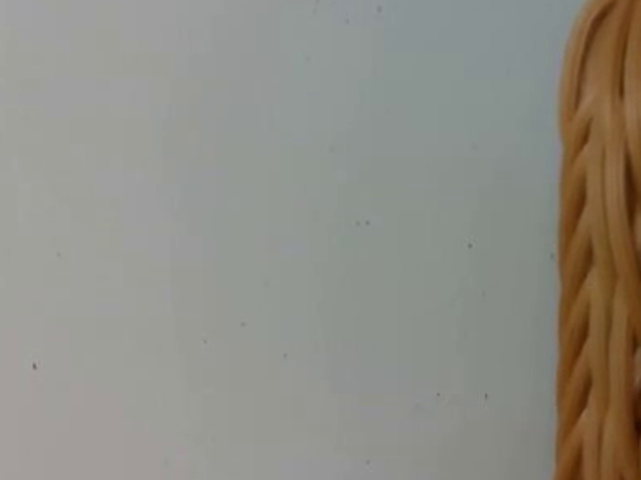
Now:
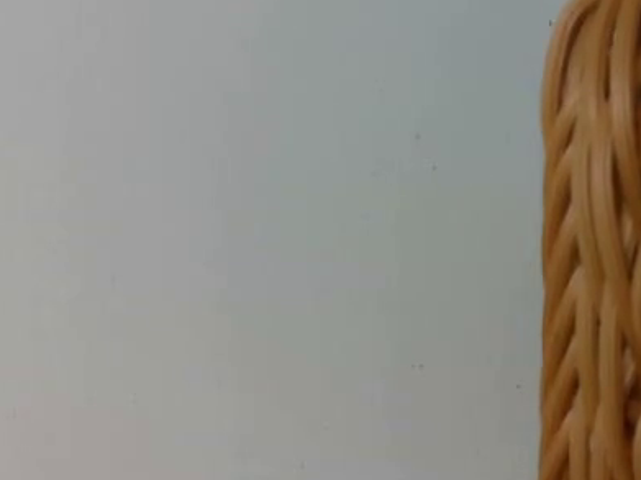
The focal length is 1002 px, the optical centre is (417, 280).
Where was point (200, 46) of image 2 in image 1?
out of view
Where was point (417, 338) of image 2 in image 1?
[350, 183]
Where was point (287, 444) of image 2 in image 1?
[213, 294]
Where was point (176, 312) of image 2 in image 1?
[84, 151]
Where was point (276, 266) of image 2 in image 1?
[193, 102]
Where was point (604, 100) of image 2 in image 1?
moved
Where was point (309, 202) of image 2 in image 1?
[227, 32]
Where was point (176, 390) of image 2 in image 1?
[88, 236]
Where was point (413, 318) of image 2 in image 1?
[346, 162]
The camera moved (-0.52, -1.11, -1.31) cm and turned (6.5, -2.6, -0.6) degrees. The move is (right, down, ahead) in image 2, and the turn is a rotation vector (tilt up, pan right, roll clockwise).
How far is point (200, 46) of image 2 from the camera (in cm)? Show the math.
Same point in image 1: out of view, so can't triangulate
Estimated depth: about 23.7 cm
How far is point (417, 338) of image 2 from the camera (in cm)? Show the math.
Same point in image 1: (350, 183)
Lens distortion: small
With the camera's turn undone = (350, 183) rotated by (-6.5, 2.6, 0.6) degrees = (396, 297)
Disparity in y = 297 - 338 = -41 px
Pixels from centre = 297 - 280 = 17 px
Depth = (focal length * move down - pixels from centre * move ahead) / disparity = (1002 * (-1.11) - 17 * (-1.31)) / (-41) = (-1112.22 - (-22.27)) / (-41) = -1089.95 / (-41) = 26.6 cm
